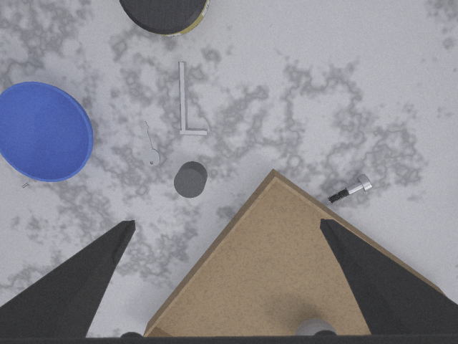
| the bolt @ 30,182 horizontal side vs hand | left |
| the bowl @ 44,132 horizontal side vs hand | left |
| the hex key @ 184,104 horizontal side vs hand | left |
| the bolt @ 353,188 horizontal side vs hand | right |
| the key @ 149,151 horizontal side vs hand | left |
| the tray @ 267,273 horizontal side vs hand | right |
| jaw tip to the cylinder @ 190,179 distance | 216 millimetres |
